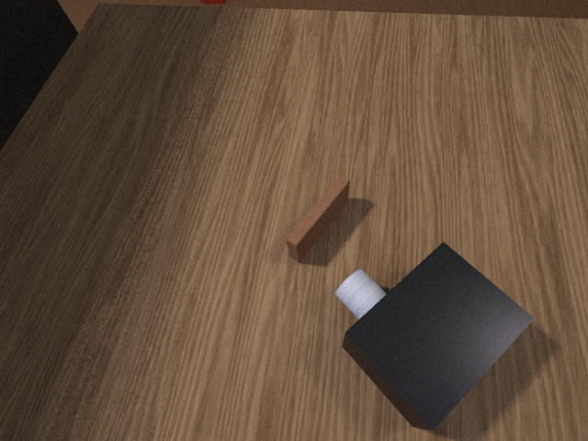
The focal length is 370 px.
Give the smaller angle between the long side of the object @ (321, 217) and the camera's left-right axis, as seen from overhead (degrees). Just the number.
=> 52
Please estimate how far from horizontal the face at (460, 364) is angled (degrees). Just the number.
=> 0
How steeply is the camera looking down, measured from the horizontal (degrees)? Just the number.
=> 62
